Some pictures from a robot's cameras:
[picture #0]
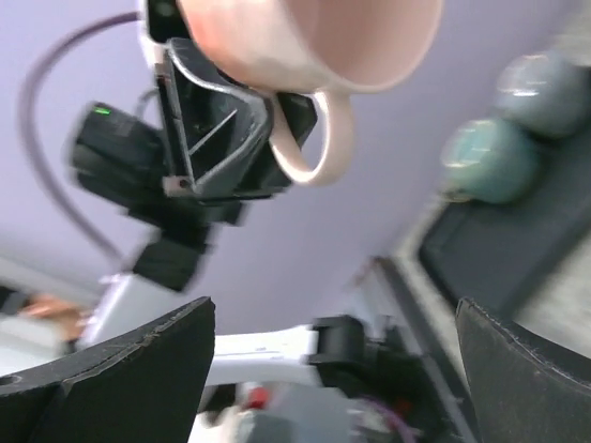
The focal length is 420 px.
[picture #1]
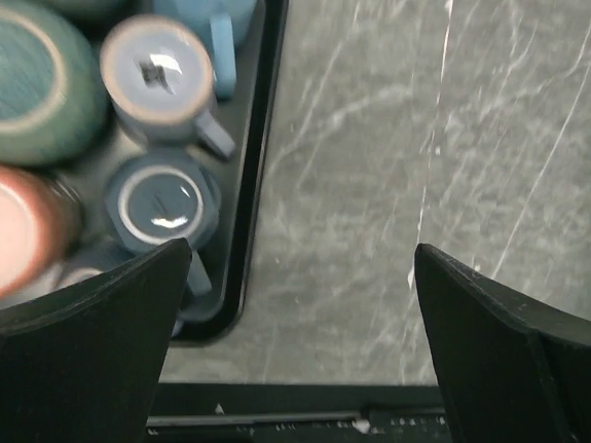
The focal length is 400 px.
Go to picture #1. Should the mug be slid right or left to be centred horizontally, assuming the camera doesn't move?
Right

